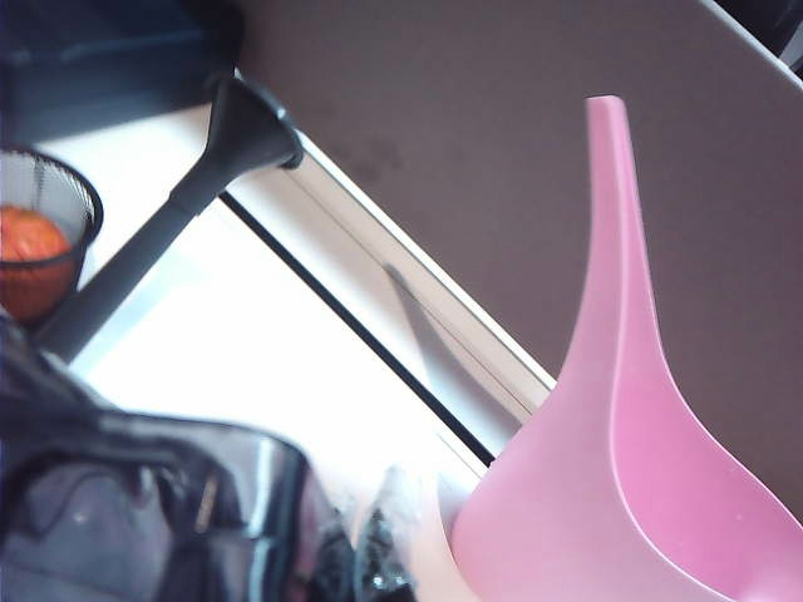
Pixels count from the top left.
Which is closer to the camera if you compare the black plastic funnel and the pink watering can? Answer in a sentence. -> That would be the black plastic funnel.
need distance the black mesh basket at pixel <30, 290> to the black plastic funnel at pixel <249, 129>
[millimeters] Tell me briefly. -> 177mm or so.
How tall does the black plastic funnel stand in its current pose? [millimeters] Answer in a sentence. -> I'd say 235mm.
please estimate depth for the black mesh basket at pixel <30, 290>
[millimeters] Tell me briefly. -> Depth: 330mm.
